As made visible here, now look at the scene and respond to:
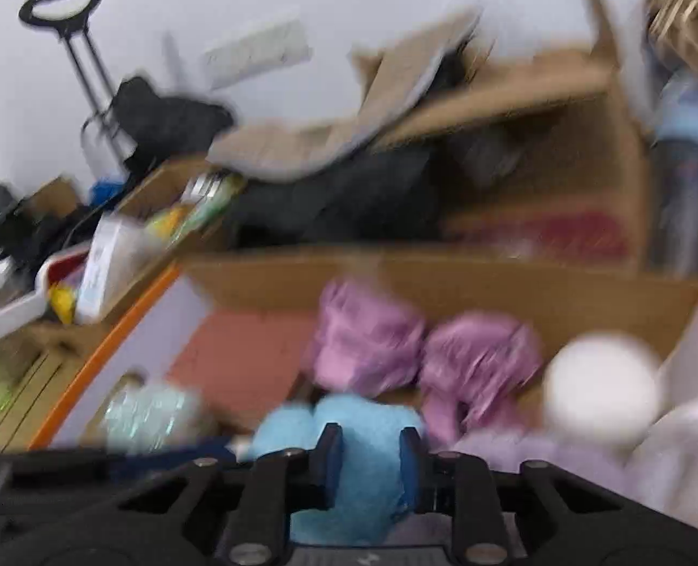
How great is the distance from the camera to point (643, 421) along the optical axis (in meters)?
0.13

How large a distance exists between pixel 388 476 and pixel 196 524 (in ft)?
0.26

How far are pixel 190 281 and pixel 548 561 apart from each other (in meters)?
0.28

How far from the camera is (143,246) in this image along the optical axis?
28.7 centimetres

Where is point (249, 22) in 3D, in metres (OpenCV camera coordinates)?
(-0.197, -0.516, 0.649)

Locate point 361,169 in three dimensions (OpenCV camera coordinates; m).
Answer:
(0.007, -0.073, 0.250)

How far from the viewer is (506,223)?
31.5 cm

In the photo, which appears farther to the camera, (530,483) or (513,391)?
(513,391)

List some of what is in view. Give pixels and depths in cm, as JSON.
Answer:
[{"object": "blue toy", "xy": [358, 438], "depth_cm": 13.5}]

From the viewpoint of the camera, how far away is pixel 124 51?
747 mm

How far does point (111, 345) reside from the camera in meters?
0.22

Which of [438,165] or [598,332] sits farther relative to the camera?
[438,165]

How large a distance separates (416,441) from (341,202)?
170mm

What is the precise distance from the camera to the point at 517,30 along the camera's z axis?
461mm

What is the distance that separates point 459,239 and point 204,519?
12.02 inches

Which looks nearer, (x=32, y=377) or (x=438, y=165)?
(x=438, y=165)

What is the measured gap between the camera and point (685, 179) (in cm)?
21.8

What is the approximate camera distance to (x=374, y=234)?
251 millimetres
